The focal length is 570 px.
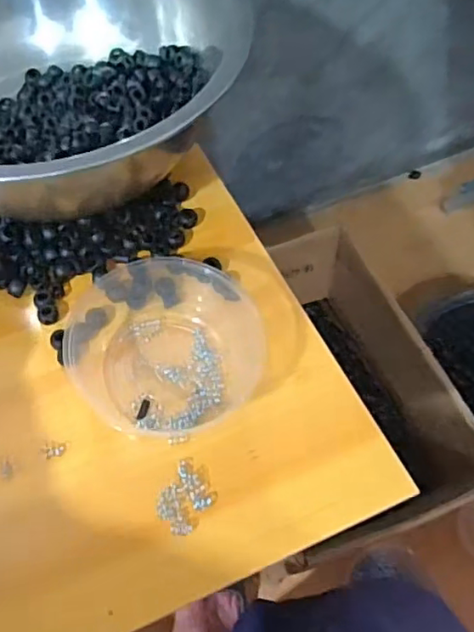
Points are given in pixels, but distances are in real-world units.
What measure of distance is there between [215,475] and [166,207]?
0.789 feet

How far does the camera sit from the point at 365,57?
2.781 feet

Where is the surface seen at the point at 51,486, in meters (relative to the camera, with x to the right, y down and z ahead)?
(-0.136, 0.125, 0.392)

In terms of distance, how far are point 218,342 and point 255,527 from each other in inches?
5.71

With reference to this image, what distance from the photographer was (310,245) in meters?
0.94

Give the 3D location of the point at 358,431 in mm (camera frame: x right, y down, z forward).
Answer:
(89, 90, 439)

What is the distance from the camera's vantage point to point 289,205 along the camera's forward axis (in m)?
1.03

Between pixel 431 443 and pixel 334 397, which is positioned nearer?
pixel 334 397

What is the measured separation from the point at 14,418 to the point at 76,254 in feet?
0.48

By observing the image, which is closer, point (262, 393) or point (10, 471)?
point (10, 471)

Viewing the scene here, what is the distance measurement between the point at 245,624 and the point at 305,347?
0.31 metres

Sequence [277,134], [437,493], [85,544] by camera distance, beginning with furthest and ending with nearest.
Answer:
[277,134] → [437,493] → [85,544]

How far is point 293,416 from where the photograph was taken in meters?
0.44

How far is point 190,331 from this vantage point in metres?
0.46

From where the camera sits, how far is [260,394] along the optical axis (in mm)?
447

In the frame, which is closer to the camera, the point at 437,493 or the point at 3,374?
the point at 3,374

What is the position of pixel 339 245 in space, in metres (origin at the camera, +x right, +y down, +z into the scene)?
(0.149, -0.102, 0.909)

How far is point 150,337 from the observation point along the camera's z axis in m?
0.46

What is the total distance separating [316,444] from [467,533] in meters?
0.55

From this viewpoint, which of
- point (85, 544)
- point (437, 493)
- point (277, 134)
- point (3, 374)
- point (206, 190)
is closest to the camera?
point (85, 544)

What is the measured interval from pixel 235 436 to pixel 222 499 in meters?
0.05

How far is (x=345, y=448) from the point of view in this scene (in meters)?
0.43

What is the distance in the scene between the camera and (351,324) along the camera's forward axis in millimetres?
928
